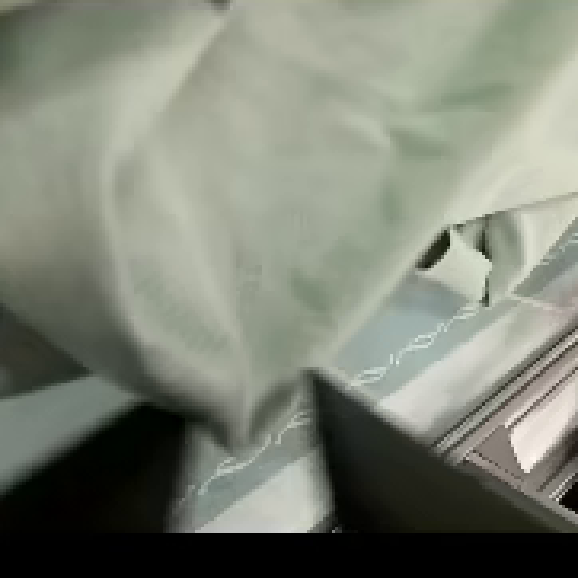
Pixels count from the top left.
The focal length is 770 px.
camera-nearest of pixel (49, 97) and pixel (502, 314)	Pixel (49, 97)
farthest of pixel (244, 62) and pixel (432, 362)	Pixel (432, 362)
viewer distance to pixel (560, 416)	51.4 cm
